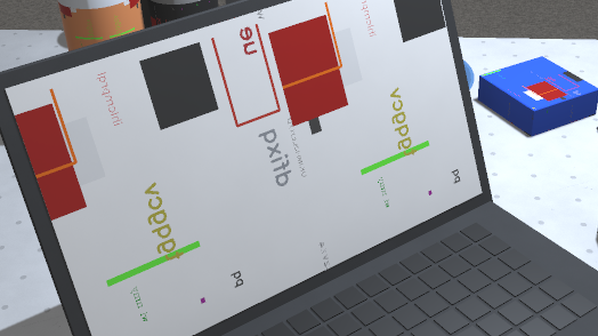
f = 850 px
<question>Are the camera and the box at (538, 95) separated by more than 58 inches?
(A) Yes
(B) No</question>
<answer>(B)</answer>
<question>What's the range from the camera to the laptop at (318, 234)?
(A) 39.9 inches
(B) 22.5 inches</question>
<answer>(B)</answer>
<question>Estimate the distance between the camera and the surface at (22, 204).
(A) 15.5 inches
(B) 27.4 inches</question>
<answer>(B)</answer>
